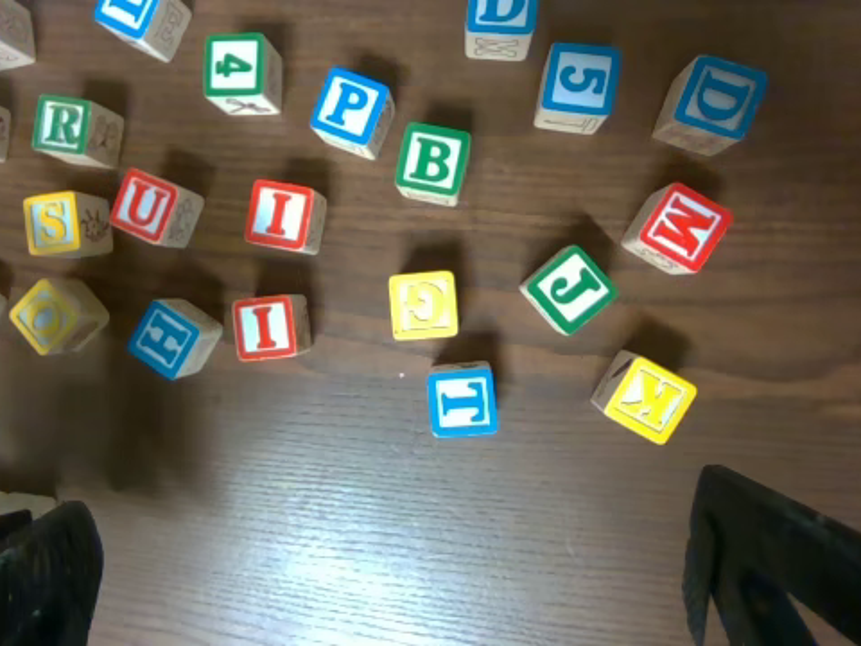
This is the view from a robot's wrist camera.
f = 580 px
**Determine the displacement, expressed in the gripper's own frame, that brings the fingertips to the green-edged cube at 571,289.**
Right by 86 mm, then down by 24 mm, then forward by 170 mm.

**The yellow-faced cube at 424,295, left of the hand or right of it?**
Right.

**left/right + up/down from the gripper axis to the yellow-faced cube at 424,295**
Right by 21 mm, then down by 30 mm.

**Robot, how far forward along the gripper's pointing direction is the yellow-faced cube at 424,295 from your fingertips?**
About 178 mm.

